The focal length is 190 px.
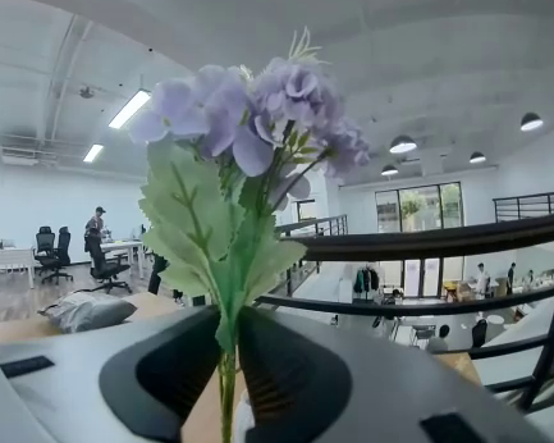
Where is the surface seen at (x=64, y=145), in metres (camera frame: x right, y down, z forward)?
(-5.303, -1.909, 2.838)

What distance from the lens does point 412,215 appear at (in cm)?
567.0

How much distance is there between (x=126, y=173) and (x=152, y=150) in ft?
20.692

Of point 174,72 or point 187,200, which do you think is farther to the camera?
point 174,72

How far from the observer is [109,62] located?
150.0cm

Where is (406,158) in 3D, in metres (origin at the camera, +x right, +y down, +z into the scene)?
(3.866, -1.763, 5.211)

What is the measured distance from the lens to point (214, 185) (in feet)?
0.321

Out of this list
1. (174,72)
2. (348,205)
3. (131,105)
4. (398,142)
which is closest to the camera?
(131,105)

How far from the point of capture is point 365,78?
2937 millimetres

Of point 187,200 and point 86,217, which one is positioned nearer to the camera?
point 187,200

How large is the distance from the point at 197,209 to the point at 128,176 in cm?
633.6

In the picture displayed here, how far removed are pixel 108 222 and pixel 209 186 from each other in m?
6.047

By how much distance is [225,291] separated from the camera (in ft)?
0.344

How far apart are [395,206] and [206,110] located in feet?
22.567

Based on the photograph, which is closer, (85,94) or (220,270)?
(220,270)

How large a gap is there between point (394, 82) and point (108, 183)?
7242mm

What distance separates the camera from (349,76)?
2.875 m

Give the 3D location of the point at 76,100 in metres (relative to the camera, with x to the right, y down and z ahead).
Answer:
(-3.420, -2.135, 1.848)

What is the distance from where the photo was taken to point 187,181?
9.5 cm

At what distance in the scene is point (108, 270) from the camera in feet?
6.760

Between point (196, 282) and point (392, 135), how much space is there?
21.422 feet

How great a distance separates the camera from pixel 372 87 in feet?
10.387

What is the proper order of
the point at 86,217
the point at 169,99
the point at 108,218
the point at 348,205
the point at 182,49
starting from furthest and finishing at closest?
the point at 348,205 → the point at 108,218 → the point at 86,217 → the point at 182,49 → the point at 169,99
